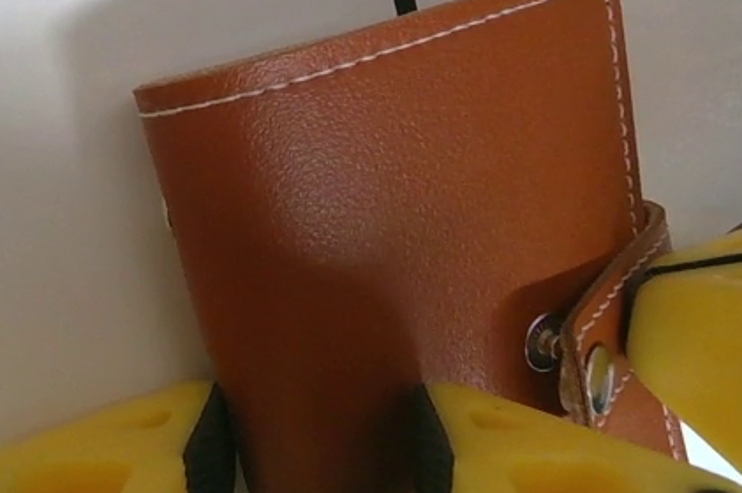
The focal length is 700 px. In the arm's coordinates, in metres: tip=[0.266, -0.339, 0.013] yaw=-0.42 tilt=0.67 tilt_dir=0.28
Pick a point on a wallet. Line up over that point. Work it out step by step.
Wallet: pixel (402, 210)
Going straight down, the gripper lands at: (320, 414)
Offset right in the image: about 0.005 m
Offset up in the image: about 0.028 m
Image right, in the arm's axes = (cos(yaw), sin(yaw)) = (cos(-0.42), sin(-0.42)) = (0.913, -0.408)
Image up, in the arm's axes = (-sin(yaw), cos(yaw)) = (0.408, 0.913)
Move = offset right * image right + offset up * image up = 0.005 * (0.913, -0.408) + 0.028 * (0.408, 0.913) = (0.016, 0.024) m
New position = tip + move = (0.266, -0.339) + (0.016, 0.024) = (0.282, -0.315) m
Distance to move = sqrt(0.016^2 + 0.024^2) = 0.029 m
Lined up to begin with (within 0.02 m)? 0.029 >= 0.02, so no
